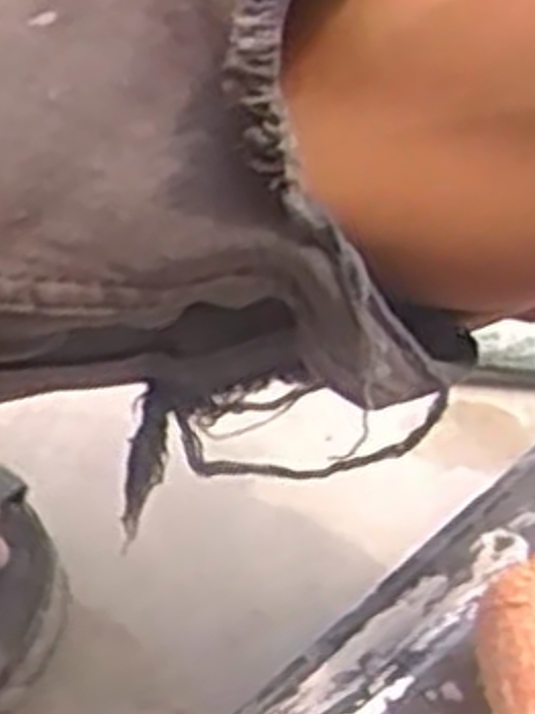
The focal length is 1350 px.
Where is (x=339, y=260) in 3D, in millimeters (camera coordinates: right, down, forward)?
(15, -20, 282)

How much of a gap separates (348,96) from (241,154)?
0.03 meters

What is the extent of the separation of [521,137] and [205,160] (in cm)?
6.4

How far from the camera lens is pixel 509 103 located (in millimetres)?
279

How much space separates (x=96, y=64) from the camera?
0.29m

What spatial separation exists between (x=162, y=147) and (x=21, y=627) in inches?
10.56

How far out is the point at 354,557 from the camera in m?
0.56

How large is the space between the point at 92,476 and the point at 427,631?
6.99 inches

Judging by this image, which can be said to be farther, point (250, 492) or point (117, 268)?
point (250, 492)

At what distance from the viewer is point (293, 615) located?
0.54 meters

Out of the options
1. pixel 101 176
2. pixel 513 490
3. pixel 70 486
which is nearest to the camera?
pixel 101 176

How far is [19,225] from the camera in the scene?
0.954 ft

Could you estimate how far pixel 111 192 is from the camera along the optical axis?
28.8 cm

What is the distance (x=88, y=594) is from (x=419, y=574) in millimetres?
147

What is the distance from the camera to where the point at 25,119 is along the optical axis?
0.29 m

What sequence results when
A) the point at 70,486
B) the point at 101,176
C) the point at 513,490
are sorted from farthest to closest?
1. the point at 70,486
2. the point at 513,490
3. the point at 101,176

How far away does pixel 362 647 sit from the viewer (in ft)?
1.51

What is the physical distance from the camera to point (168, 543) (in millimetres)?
558

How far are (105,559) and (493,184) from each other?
12.57 inches

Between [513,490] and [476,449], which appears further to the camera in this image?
[476,449]

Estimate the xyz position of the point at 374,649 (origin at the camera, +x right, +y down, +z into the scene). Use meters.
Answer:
(0.038, 0.104, 0.472)

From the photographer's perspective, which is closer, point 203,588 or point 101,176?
point 101,176

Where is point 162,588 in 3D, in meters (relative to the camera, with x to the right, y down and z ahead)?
(-0.043, 0.094, 0.545)
